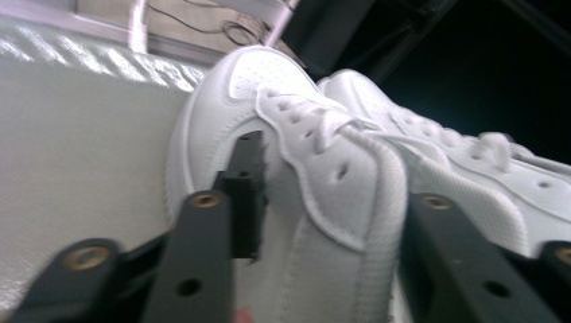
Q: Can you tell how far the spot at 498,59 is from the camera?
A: 1.07m.
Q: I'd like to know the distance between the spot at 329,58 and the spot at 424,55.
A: 0.62m.
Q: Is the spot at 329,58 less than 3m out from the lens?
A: Yes.
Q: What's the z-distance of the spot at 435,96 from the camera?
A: 1.26m.
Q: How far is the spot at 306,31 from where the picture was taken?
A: 1.81m.
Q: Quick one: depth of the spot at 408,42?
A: 1.29m.
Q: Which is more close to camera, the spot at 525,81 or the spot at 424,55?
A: The spot at 525,81.
